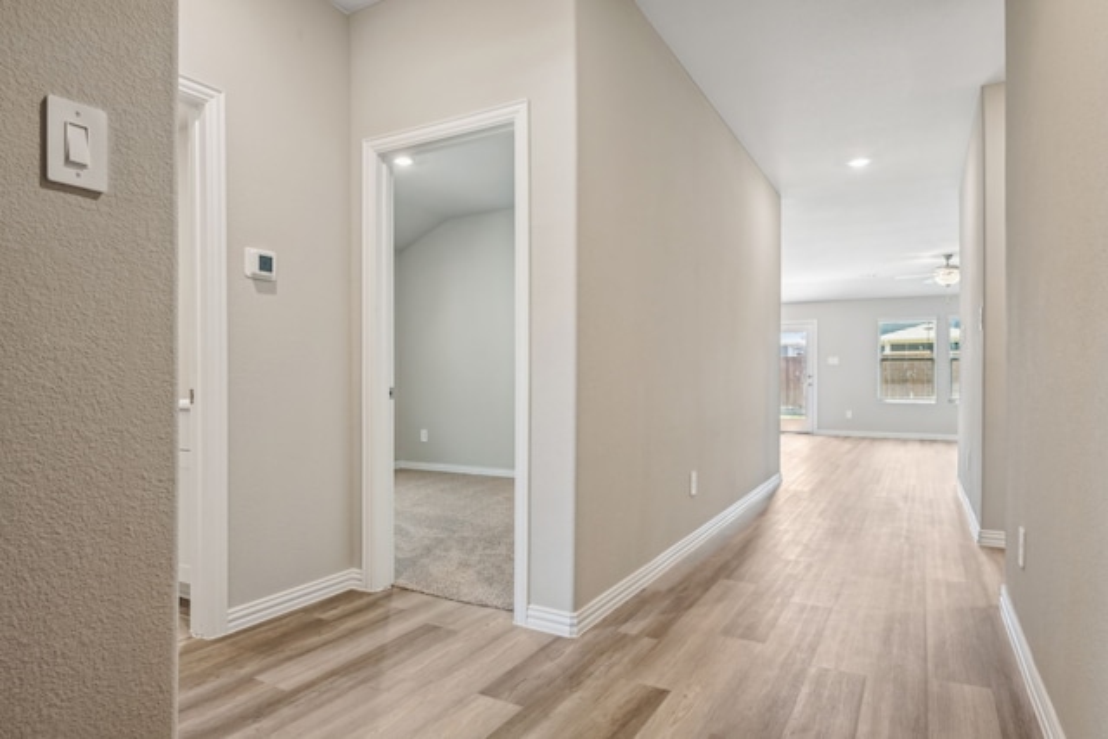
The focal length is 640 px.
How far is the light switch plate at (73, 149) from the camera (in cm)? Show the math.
Edges: (76, 101), (76, 188)
True size: about 11.0 cm
Apparent size = 188 - 101 = 87 px
Distance = focal length * true size / apparent size = 640 * 11.0 / 87 = 80.9 cm
